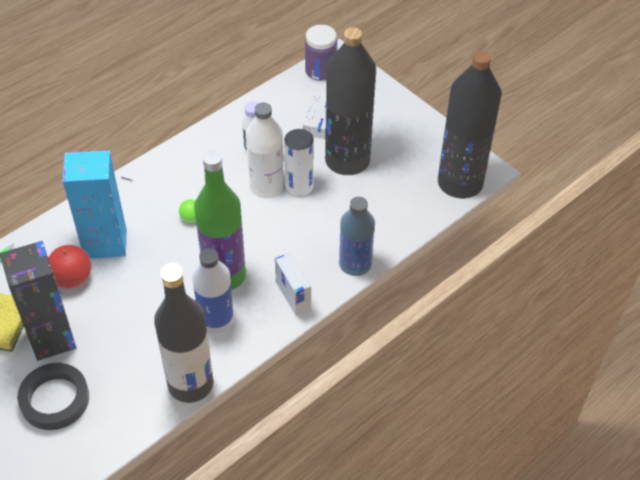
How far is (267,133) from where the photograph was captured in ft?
5.970

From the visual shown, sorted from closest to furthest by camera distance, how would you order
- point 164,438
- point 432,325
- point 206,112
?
point 432,325 < point 164,438 < point 206,112

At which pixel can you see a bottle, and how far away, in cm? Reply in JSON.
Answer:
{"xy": [213, 291], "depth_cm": 165.9}

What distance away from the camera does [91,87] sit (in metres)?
3.010

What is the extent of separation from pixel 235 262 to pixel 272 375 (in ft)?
2.360

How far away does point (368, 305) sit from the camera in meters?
2.545

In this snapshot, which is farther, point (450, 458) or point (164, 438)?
point (450, 458)

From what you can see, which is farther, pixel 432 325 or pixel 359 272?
pixel 359 272

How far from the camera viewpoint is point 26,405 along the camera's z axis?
5.371 ft

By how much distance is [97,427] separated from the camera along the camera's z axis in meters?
1.641

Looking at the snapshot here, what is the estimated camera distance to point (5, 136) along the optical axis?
288.6 cm

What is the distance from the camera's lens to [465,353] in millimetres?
1478

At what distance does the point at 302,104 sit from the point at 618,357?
99.2 centimetres

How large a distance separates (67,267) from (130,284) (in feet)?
0.381

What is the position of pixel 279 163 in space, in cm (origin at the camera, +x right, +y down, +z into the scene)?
(-7.3, -13.8, 188.3)

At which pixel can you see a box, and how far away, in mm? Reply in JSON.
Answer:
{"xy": [38, 300], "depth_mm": 1600}

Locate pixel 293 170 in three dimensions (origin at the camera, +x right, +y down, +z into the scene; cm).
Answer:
(-4.8, -12.6, 188.3)

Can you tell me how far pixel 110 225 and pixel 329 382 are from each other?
0.703 metres

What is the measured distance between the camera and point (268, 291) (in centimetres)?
180.7
